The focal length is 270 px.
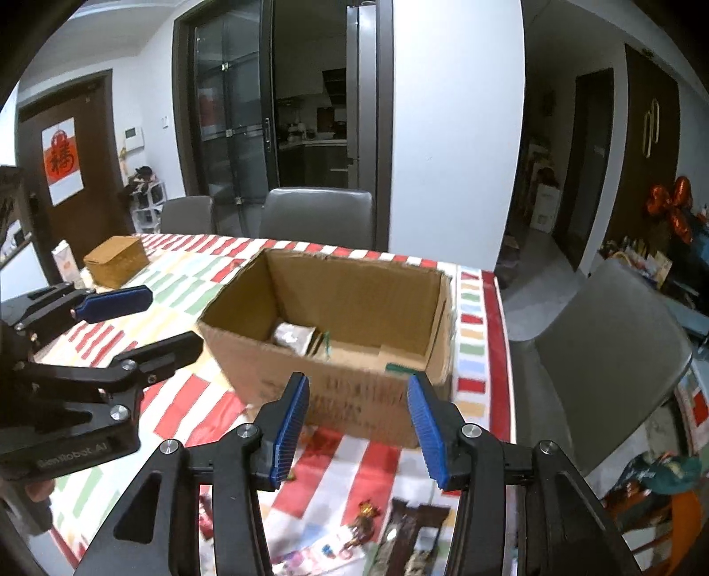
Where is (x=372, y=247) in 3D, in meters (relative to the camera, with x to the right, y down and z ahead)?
(0.037, -0.161, 0.751)

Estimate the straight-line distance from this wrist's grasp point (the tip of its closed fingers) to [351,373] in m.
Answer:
0.069

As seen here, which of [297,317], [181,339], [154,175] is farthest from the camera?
[154,175]

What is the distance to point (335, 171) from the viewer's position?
319.5 cm

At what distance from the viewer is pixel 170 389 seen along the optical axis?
330mm

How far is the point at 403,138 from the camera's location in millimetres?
1086

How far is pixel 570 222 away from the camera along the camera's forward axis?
2.254 metres

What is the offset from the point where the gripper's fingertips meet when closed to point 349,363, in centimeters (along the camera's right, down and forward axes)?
(-1.3, 4.4, 24.6)

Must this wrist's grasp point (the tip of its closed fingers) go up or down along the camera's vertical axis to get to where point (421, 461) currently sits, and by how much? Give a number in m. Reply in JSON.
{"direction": "down", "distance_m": 0.140}

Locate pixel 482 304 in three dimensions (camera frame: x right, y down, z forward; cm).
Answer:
(23.8, -0.2, 48.8)

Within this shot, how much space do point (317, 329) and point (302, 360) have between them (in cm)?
19.8

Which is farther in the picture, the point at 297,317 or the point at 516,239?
the point at 516,239

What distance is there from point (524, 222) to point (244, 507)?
146.93 inches

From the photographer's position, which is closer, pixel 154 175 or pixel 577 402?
pixel 577 402

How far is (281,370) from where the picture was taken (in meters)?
0.226

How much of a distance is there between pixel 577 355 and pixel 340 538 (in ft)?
2.139

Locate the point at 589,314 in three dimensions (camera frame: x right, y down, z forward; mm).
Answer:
(559, 23, 488)

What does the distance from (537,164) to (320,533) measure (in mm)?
3817

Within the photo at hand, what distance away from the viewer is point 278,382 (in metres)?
0.243

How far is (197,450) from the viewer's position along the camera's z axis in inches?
2.72

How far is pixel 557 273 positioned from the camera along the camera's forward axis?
200.9cm

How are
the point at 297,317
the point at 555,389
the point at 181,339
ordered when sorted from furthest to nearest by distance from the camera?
the point at 555,389 → the point at 297,317 → the point at 181,339

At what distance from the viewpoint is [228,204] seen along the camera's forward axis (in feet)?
5.809

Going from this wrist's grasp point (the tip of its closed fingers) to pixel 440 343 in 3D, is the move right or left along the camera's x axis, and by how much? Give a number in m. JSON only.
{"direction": "right", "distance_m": 0.076}

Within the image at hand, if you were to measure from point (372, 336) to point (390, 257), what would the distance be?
0.965 ft

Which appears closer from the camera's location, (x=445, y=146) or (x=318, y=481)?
(x=318, y=481)

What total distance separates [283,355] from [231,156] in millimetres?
1858
